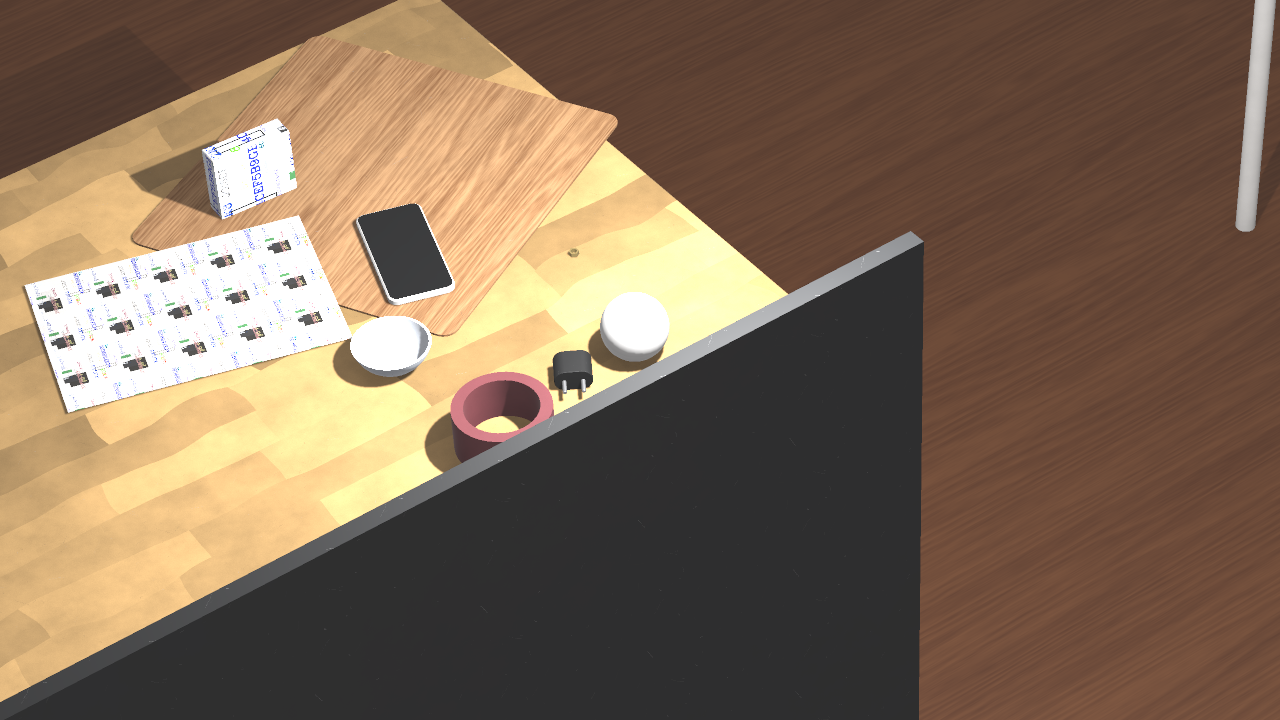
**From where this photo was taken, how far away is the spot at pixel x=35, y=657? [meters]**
Approximately 3.33 metres.

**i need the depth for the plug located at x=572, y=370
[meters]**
Looks like 3.55 metres.

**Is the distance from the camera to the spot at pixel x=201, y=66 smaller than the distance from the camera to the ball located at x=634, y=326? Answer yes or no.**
No

